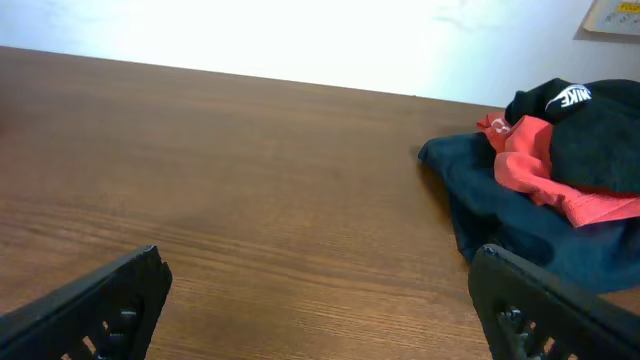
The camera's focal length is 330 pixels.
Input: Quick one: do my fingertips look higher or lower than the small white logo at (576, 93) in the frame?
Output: lower
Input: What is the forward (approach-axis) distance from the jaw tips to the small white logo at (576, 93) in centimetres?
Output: 25.0 cm
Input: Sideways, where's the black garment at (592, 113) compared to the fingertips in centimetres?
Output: 24.8 cm right
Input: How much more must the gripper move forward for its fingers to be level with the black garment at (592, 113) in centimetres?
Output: 22.0 cm
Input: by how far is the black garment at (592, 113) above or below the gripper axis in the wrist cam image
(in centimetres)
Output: 0.4 cm up
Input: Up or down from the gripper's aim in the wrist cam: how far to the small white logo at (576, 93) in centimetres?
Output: 1.7 cm up
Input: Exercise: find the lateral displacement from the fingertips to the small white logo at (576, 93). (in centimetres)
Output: 25.1 cm right
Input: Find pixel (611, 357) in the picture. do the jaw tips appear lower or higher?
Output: higher
